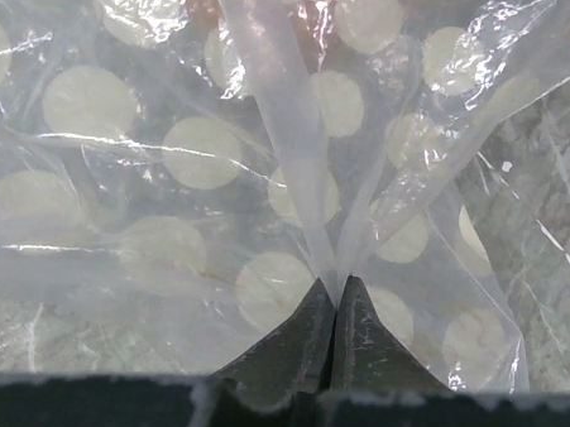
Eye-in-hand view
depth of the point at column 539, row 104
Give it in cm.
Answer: Around 34 cm
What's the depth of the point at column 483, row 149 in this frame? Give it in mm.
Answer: Around 328 mm
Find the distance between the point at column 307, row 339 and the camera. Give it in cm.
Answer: Around 10 cm
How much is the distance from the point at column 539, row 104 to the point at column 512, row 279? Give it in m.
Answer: Around 0.12 m
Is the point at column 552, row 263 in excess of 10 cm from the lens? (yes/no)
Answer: Yes
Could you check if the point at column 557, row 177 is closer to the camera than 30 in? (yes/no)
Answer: Yes
